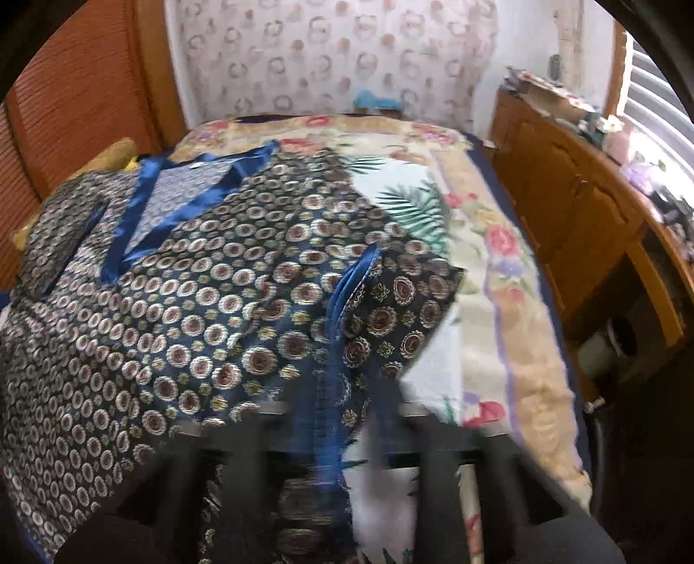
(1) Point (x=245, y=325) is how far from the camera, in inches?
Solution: 6.0in
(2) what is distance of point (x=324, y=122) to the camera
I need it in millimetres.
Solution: 1076mm
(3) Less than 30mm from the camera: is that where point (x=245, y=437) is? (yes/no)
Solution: no
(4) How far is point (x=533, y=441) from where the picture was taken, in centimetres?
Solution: 29.5cm
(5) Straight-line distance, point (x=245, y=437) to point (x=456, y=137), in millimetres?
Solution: 1335mm
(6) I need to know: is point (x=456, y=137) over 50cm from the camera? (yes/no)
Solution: yes
